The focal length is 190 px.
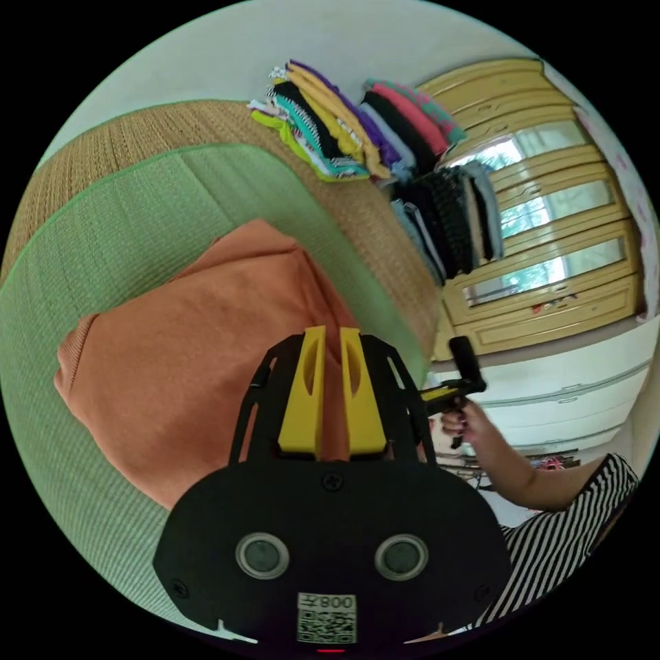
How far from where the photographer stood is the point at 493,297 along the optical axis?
4.410ft

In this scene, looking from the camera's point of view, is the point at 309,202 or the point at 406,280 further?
the point at 406,280

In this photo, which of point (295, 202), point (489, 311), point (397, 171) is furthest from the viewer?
point (489, 311)

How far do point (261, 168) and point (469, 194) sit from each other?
906mm

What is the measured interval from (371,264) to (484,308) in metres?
1.481

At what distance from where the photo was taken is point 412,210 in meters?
0.810

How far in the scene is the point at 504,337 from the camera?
1513 mm

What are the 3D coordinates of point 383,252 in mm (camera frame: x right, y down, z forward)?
(200, -331, 711)

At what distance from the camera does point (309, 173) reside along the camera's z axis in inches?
20.70

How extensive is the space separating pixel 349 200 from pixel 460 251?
64.9cm

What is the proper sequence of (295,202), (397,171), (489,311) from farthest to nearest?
(489,311) → (397,171) → (295,202)

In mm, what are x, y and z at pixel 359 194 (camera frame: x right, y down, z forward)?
(111, -586, 676)

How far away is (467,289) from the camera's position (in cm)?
141.7

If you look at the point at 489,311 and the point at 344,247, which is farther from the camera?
the point at 489,311

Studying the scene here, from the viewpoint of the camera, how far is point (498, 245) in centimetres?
70.4

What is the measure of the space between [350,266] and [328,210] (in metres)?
0.205

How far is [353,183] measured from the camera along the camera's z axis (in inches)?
25.98

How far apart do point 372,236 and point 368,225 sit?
5.4cm

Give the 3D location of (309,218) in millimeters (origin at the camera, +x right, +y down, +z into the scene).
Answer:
(-70, -344, 503)

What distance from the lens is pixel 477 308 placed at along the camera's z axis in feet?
4.839

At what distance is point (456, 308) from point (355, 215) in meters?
1.420

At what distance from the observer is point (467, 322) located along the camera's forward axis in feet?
5.294

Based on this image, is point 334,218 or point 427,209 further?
point 427,209
